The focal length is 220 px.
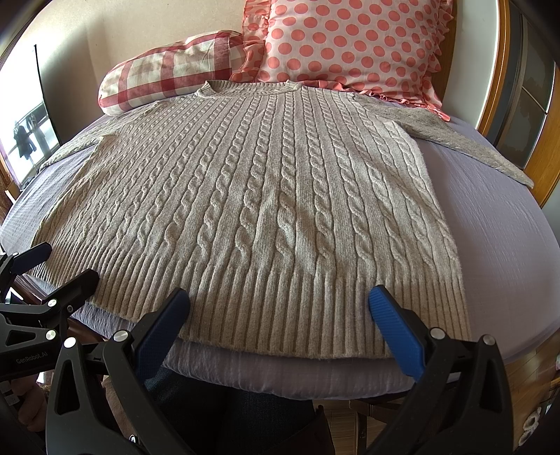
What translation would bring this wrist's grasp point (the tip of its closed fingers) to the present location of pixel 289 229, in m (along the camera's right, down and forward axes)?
(0.006, -0.035, 0.009)

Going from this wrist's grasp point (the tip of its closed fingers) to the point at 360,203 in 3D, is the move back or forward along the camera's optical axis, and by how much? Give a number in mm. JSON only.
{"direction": "forward", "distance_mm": 23}

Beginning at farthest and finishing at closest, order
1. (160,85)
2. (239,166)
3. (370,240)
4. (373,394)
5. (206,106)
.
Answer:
(160,85) → (206,106) → (239,166) → (370,240) → (373,394)

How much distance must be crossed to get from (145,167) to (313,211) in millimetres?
179

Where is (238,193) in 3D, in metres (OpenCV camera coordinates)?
(-0.030, -0.026, 0.160)

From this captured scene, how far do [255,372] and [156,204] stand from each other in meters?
0.141

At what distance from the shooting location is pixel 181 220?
14.4 centimetres

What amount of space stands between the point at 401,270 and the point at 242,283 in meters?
0.098

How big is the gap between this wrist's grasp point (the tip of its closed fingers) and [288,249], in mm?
24

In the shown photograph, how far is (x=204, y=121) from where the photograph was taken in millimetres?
261

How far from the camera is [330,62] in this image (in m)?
0.341

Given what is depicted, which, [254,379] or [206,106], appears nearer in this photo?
[254,379]

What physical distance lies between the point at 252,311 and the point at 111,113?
0.616 meters

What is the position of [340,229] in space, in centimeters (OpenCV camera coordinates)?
(4.1, 0.1, 13.9)

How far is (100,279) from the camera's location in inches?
4.36

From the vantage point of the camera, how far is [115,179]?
0.603 ft

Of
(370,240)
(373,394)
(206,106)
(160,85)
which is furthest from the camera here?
(160,85)

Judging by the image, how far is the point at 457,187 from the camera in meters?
0.186

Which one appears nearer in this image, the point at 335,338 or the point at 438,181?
the point at 335,338

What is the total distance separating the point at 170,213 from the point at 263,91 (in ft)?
1.076

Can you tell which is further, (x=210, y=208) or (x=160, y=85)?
(x=160, y=85)

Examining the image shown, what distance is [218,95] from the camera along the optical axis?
0.350 meters

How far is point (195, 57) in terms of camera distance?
33.4 centimetres

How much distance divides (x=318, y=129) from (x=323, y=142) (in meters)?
0.034

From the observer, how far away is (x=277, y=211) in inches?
5.86

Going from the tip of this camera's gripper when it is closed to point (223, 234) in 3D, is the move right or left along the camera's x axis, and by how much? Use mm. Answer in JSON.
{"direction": "left", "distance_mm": 36}

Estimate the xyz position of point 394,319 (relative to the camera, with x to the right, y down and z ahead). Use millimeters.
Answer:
(52, 41, 80)
